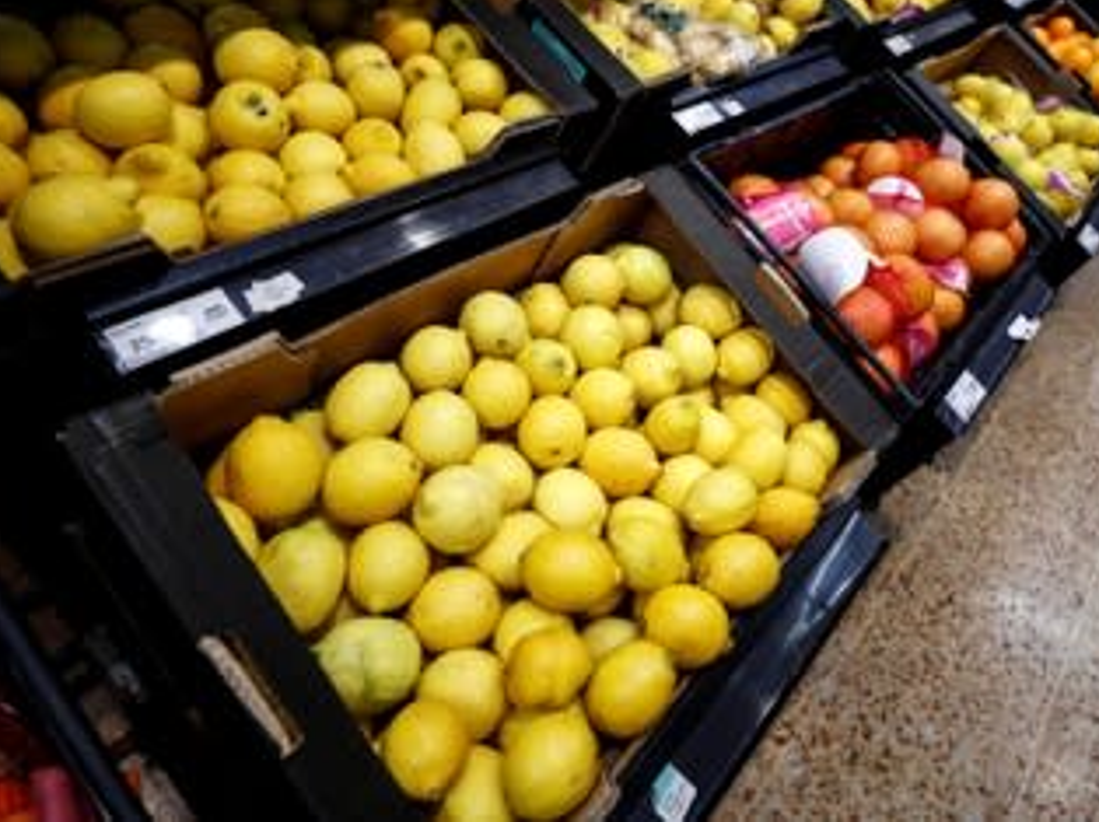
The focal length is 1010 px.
> Where along the depth axis is the lemon at (71, 218), counting from the camera in cm? Answer in JSON.
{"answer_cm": 71.1}
> Edge to edge, how wide is the lemon at (71, 218) in cm? Answer in JSON.
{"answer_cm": 5.4}
> What depth does the camera see the white price tag at (173, 330) at in cm? Answer in JSON.
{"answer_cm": 70.9}
